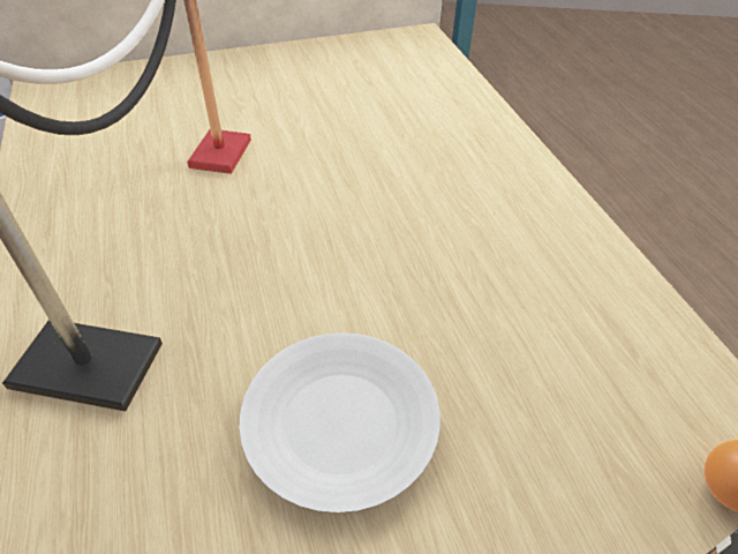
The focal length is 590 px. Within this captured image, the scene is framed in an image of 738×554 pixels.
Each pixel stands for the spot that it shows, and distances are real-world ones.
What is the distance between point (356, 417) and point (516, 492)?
0.161 meters

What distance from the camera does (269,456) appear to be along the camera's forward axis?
532 millimetres

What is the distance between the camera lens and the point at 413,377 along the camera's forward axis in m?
0.587

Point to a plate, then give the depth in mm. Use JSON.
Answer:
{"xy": [339, 423], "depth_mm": 567}

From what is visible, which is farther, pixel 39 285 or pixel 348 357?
pixel 348 357

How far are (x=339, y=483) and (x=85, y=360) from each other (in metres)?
0.288

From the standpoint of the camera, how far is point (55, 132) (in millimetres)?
504

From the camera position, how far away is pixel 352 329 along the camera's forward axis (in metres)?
0.651

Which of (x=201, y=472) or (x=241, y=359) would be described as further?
(x=241, y=359)

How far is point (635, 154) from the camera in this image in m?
2.409

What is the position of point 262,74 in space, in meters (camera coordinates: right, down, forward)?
(-0.189, -0.359, 1.040)

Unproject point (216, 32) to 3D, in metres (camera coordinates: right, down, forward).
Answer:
(-0.281, -0.449, 1.077)

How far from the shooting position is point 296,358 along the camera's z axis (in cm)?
60.3

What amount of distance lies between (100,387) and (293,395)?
18.9cm

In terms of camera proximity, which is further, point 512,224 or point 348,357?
point 512,224

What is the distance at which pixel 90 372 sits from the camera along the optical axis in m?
0.589

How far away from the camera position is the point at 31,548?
48.8cm

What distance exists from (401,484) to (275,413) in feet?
0.465
